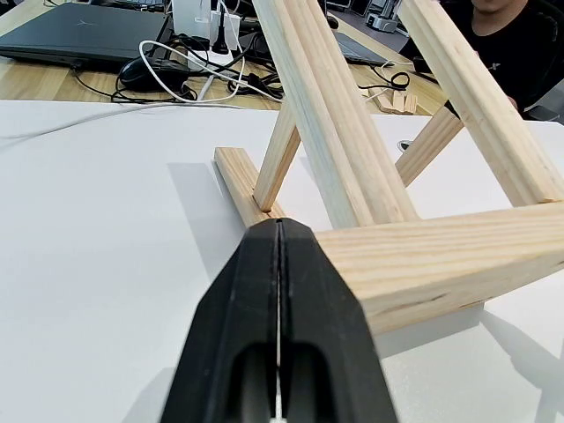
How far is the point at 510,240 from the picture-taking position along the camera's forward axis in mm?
121

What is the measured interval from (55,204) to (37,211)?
0.046ft

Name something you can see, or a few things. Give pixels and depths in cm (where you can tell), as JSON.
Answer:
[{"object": "crossbar", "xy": [274, 162], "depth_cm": 20.8}, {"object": "laptop", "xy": [79, 34]}]

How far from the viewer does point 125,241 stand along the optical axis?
0.229 m

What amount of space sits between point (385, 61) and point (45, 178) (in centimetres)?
98.2

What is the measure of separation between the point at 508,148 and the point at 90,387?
295 millimetres

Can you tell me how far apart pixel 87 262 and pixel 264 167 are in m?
0.158

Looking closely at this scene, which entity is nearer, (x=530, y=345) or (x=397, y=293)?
(x=397, y=293)

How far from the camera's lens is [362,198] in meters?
0.118

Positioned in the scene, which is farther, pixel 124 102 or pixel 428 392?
pixel 124 102

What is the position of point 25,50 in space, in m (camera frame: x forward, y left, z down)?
(0.407, 0.401, -0.264)

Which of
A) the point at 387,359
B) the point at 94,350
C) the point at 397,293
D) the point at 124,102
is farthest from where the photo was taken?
the point at 124,102

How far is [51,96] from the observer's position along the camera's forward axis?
36.7 cm

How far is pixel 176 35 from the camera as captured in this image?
0.555 metres

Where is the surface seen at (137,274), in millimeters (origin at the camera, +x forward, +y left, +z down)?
(211, 112, 44)

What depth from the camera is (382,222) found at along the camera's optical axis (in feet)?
0.375

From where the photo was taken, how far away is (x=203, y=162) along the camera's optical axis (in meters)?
0.322

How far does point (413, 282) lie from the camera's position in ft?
0.314
